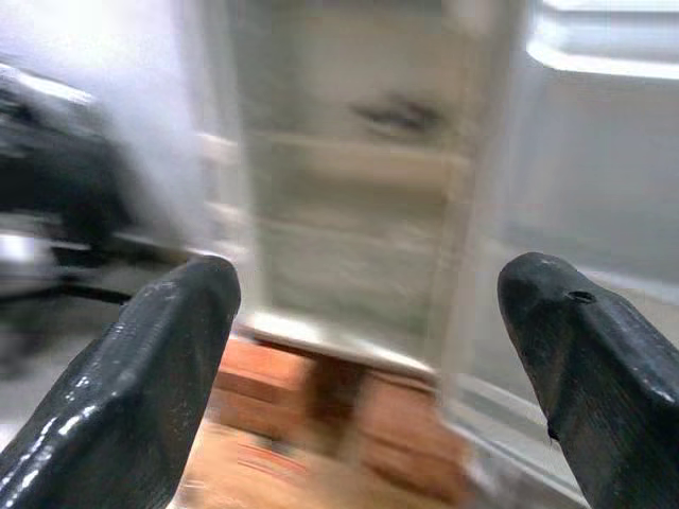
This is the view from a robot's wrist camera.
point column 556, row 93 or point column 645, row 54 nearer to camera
Point column 645, row 54
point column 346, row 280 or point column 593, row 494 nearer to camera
Point column 593, row 494
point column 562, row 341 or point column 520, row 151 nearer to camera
Point column 562, row 341
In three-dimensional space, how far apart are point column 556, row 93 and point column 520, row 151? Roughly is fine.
7 centimetres
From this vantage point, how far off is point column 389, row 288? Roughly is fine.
83 centimetres
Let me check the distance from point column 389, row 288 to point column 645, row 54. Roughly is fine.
58 centimetres
